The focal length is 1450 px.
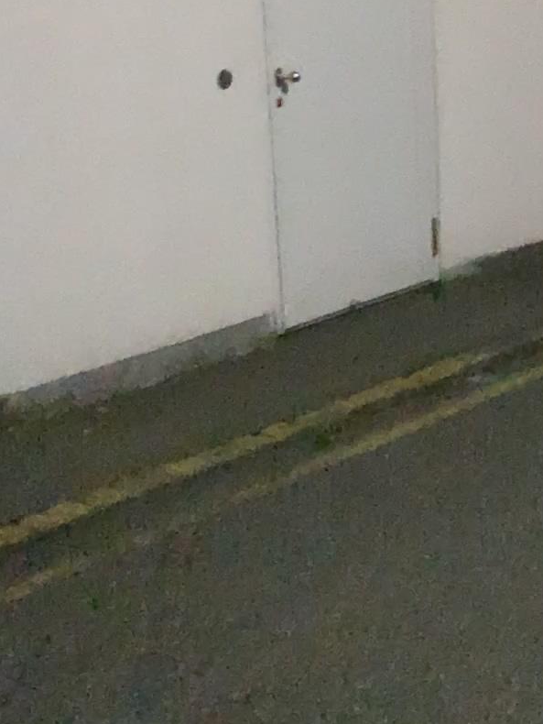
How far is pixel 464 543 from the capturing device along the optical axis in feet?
13.2

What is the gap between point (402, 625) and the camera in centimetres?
354

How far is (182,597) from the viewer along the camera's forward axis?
12.5 feet

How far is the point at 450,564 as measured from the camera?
389 centimetres

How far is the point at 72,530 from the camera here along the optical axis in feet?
14.2
